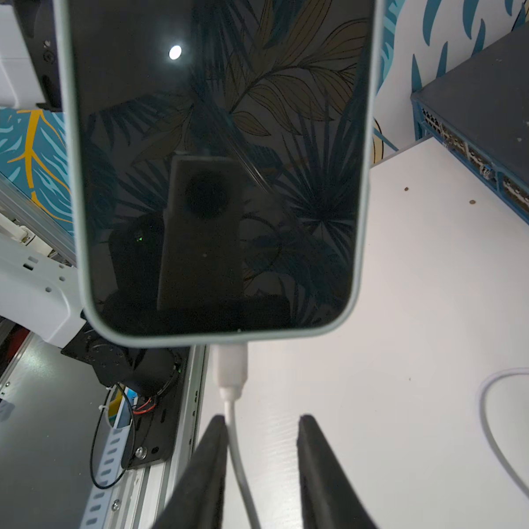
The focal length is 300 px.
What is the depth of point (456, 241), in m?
0.318
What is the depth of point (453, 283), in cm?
29.1
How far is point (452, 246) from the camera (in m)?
0.317
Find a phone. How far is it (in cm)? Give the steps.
Position in the image: (219, 98)
Edge pixels: (70, 173), (366, 173)
Size in the image = 366 − 70 = 296 px
Real size ≈ 6.9 cm
Depth = focal length × real size ÷ size in the image = 300 × 6.9 ÷ 296 = 7.0 cm
